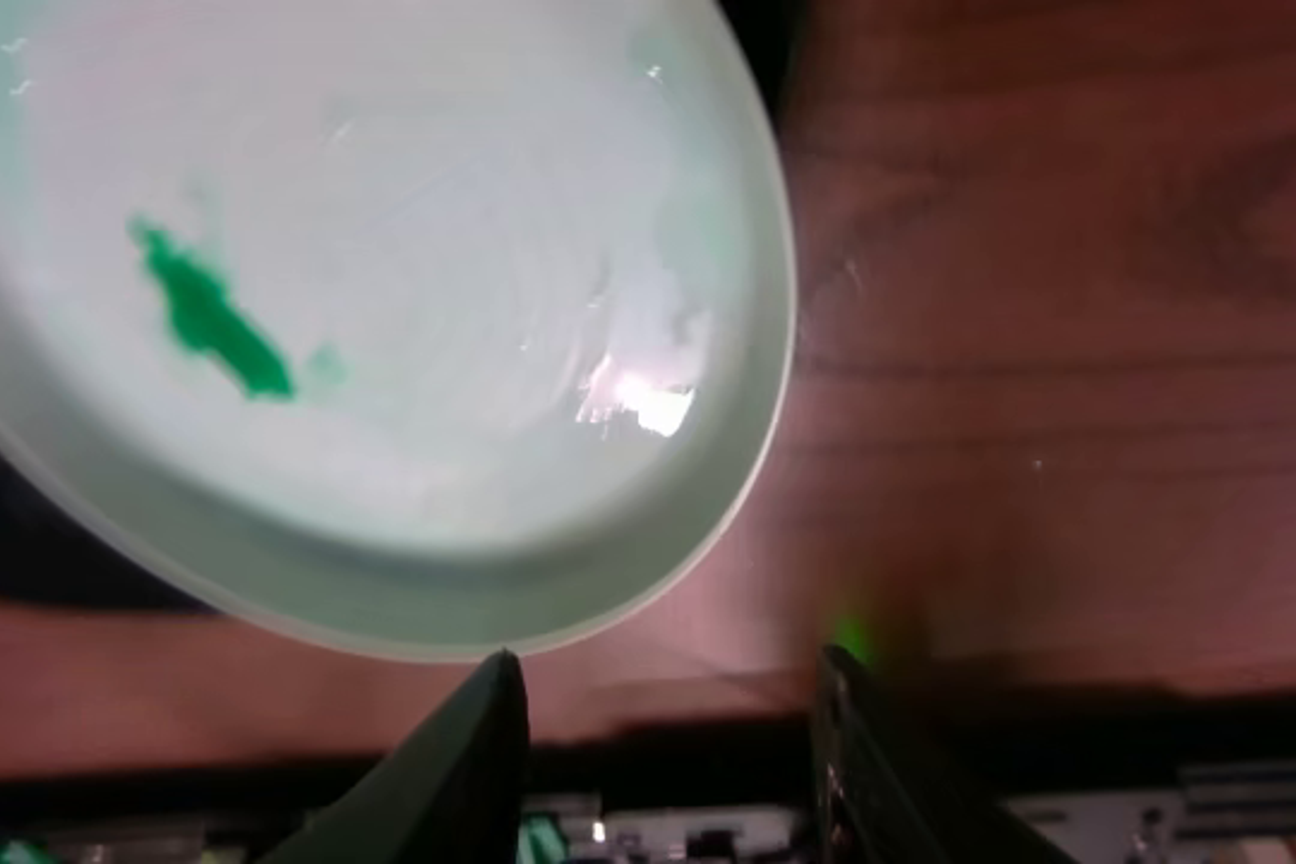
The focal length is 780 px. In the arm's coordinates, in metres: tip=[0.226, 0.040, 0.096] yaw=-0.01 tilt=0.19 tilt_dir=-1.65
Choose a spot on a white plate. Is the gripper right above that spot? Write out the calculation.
White plate: at (344, 250)
Where the gripper would land: (663, 340)
Offset right in the picture ≈ -0.066 m
Offset up in the picture ≈ 0.020 m
Picture right, in the arm's axes = (cos(yaw), sin(yaw)) = (cos(-0.01), sin(-0.01)) = (1.000, -0.010)
Picture up, in the arm's axes = (-sin(yaw), cos(yaw)) = (0.010, 1.000)
Move = offset right * picture right + offset up * picture up = -0.066 * (1.000, -0.010) + 0.020 * (0.010, 1.000) = (-0.066, 0.021) m
New position = tip + move = (0.226, 0.040) + (-0.066, 0.021) = (0.160, 0.061) m
Distance to move = sqrt((-0.066)^2 + 0.021^2) = 0.069 m
Lined up (within 0.02 m)? 0.069 >= 0.02, so no
